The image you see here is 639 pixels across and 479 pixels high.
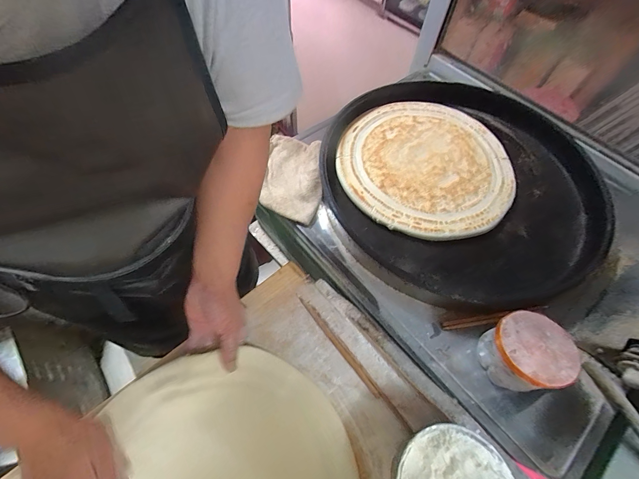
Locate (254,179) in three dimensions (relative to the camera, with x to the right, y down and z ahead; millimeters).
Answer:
(-87, -80, 390)

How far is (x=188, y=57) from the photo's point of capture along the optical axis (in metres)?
0.216

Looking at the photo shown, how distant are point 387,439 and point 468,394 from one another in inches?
5.45

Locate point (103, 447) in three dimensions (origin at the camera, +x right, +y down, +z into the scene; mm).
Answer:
(-258, 248, 347)

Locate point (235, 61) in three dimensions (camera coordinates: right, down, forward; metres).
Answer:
(-0.076, -0.162, 0.264)

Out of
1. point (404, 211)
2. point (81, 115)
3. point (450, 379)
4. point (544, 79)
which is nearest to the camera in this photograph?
point (81, 115)

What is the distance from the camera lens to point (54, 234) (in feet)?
0.857

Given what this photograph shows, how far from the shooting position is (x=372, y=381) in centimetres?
43.7

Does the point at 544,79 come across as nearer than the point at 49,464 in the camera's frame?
No

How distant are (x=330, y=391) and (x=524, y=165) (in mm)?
624

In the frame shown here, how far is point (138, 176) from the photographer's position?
25.1 cm

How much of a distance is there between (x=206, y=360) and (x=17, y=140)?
0.336 metres

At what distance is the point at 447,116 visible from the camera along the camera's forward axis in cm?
69.3

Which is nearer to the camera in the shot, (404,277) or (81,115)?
(81,115)

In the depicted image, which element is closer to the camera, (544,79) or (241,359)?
(241,359)

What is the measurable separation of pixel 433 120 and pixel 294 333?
57.8 centimetres

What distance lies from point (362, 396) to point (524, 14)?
2575 millimetres

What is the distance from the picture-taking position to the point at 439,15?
77.7 centimetres

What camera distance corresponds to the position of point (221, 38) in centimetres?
23.6

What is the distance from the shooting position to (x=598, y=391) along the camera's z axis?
0.429 m

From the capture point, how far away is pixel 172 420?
1.321ft

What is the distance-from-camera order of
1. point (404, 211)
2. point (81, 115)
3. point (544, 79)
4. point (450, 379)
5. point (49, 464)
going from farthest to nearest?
point (544, 79), point (404, 211), point (450, 379), point (49, 464), point (81, 115)

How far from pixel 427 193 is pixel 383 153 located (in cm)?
12.9
